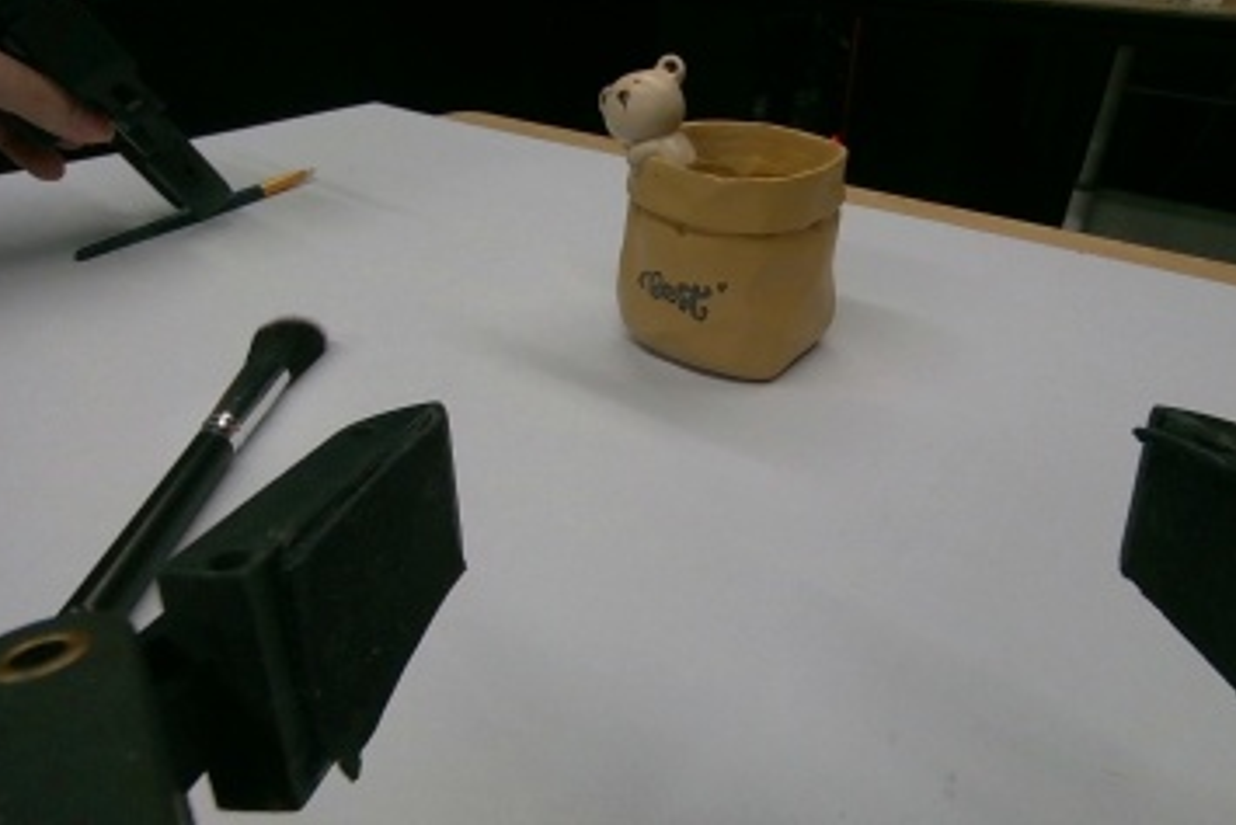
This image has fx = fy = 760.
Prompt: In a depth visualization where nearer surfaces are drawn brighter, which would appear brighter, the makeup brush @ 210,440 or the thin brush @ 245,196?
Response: the makeup brush

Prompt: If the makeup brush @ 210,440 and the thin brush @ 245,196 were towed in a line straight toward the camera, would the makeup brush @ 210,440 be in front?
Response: yes

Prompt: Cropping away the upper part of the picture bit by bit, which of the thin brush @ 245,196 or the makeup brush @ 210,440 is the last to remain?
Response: the makeup brush

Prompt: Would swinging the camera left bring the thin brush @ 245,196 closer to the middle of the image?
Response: yes

